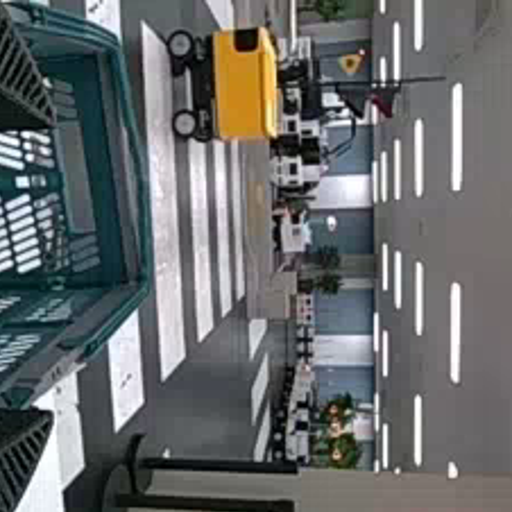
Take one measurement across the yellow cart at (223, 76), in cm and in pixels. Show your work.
True span ≈ 70.2 cm
Edges: (222, 33), (225, 140)
Apparent span = √((225 - 222)² + (140 - 33)²) = 107 px
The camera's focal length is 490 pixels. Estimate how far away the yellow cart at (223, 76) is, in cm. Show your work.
Depth = focal length · true span / apparent span = 490 · 70.2 / 107 = 321.5 cm
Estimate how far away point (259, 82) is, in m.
3.377
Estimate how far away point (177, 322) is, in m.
3.540
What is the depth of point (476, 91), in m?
5.123
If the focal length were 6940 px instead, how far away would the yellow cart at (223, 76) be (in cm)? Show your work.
Depth = focal length · true span / apparent span = 6940 · 70.2 / 107 = 4553.2 cm
